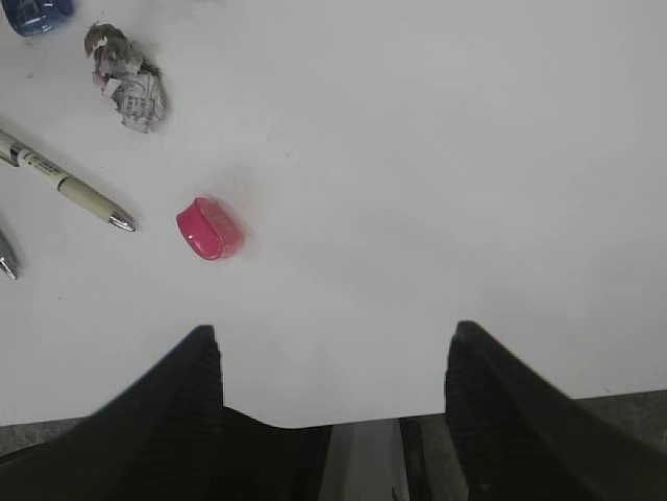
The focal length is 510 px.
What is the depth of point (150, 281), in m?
0.344
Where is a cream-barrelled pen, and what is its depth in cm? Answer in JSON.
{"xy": [15, 151], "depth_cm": 33.5}
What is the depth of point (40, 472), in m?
0.065
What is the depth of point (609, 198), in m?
0.303
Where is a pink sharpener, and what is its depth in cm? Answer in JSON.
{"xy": [206, 227], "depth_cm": 29.8}
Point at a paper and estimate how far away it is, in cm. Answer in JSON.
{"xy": [126, 78], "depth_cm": 31.2}
